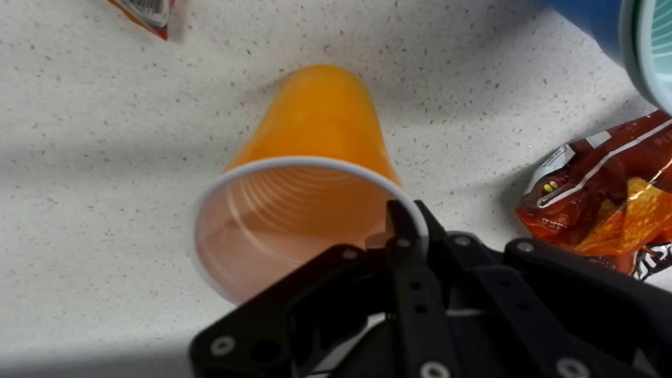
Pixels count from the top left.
(1) The spot at pixel (x=11, y=277) nearer to the lens than the bag at (x=599, y=205)? Reply YES or NO.
Solution: NO
(2) Give me the depth of the spot at pixel (x=476, y=350). Measure in inches.
Solution: About 3.3 inches from the camera.
(3) Need depth of the spot at pixel (x=469, y=344) from the camera. Measure in inches.
Solution: 3.4 inches or so.
(4) Tell me how far into the scene the spot at pixel (x=461, y=43) sits, measured from the camera. Measure in inches.
Solution: The camera is 8.5 inches from the spot at pixel (x=461, y=43).
(5) Can you measure the bag at (x=599, y=205) to the spot at pixel (x=91, y=36)? Measure in inches.
Solution: It's about 12.0 inches.
